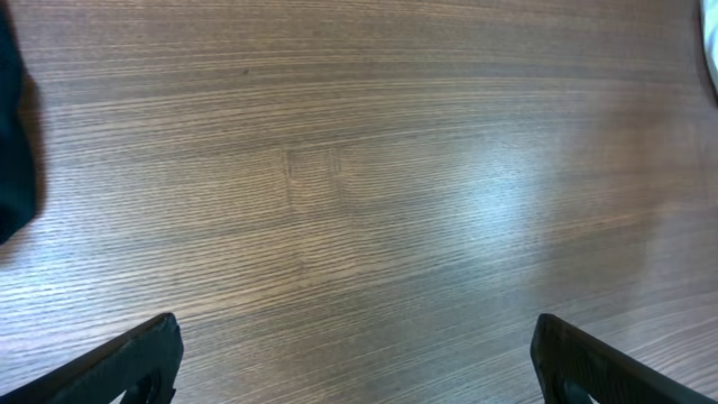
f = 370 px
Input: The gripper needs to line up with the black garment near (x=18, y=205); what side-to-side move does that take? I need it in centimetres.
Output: left by 17.8
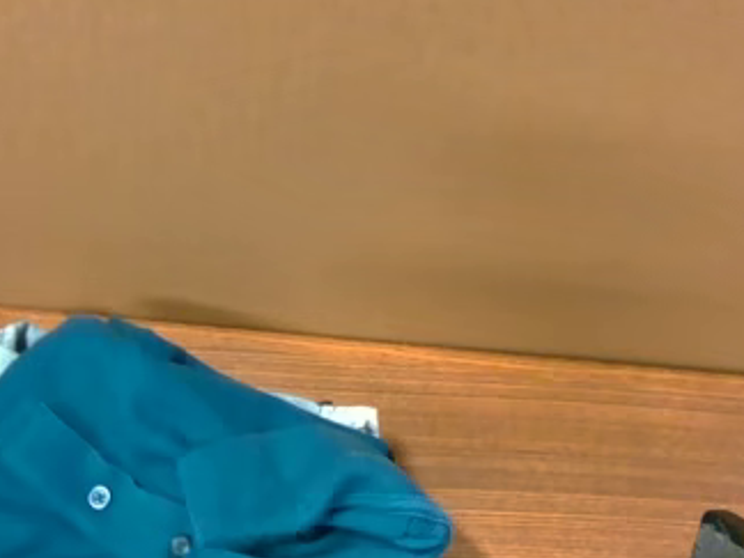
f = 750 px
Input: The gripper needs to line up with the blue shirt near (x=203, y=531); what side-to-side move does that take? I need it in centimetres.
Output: left by 6.0
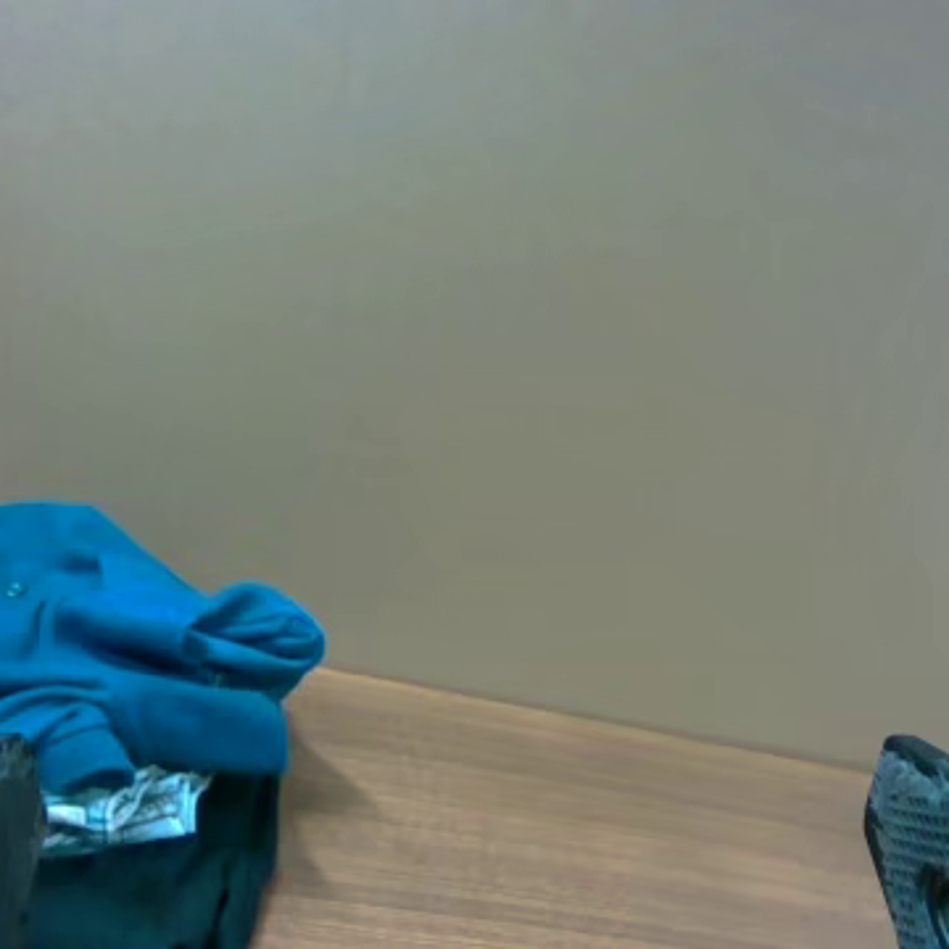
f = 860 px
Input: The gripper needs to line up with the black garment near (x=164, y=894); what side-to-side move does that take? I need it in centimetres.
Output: left by 13.0
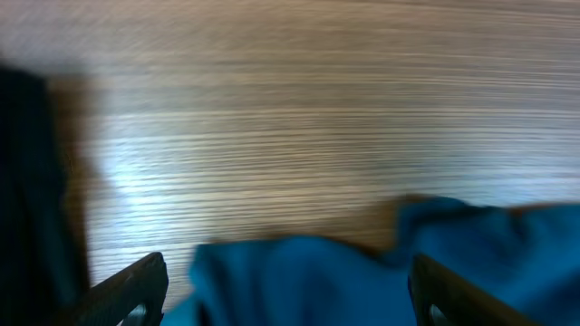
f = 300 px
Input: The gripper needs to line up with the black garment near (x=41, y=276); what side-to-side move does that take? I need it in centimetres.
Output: left by 11.8
